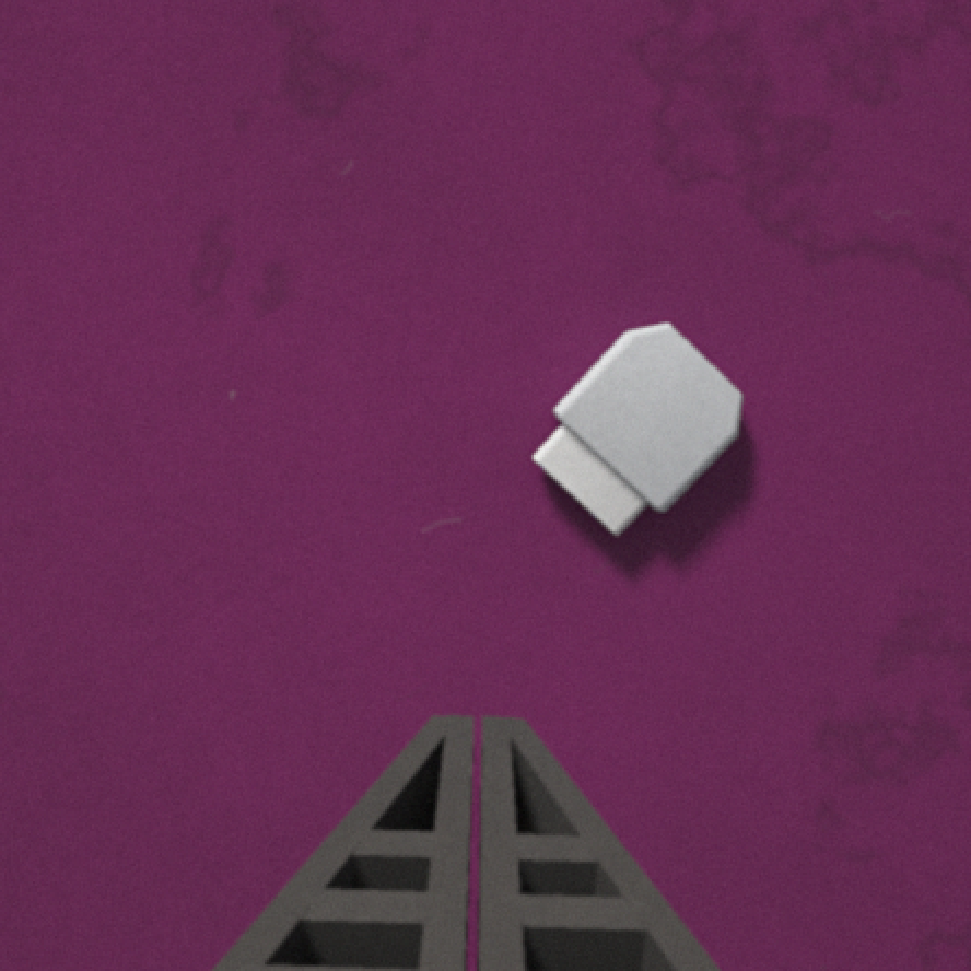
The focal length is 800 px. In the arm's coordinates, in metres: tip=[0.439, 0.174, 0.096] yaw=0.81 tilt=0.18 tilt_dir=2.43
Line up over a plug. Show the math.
Plug: pixel (641, 427)
Going straight down, the gripper lands at: (484, 606)
Offset right in the picture: about 0.028 m
Offset up in the picture: about 0.037 m
Picture right, in the arm's axes = (cos(yaw), sin(yaw)) = (cos(0.81), sin(0.81)) = (0.689, 0.724)
Picture up, in the arm's axes = (-sin(yaw), cos(yaw)) = (-0.724, 0.689)
Move = offset right * picture right + offset up * picture up = 0.028 * (0.689, 0.724) + 0.037 * (-0.724, 0.689) = (-0.007, 0.046) m
New position = tip + move = (0.439, 0.174) + (-0.007, 0.046) = (0.432, 0.220) m
Length of the move = sqrt((-0.007)^2 + 0.046^2) = 0.047 m
Lined up before the move (within 0.02 m)? 0.047 >= 0.02, so no
